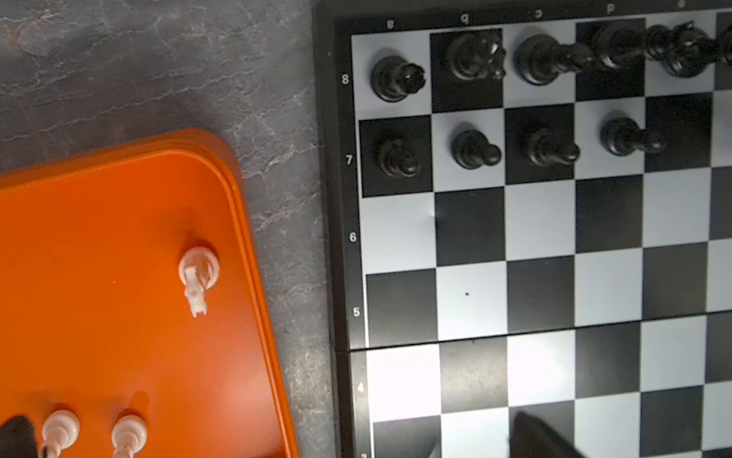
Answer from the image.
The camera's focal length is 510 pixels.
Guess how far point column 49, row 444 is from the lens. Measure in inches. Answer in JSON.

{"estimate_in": 8.4}

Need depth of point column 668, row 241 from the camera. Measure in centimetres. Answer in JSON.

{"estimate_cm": 26.1}

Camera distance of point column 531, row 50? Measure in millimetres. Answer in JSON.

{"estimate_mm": 216}

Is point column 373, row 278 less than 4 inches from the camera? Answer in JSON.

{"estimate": false}

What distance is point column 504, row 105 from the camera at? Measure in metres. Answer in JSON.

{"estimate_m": 0.227}

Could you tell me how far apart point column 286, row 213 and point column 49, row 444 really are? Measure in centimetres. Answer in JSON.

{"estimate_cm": 13.7}

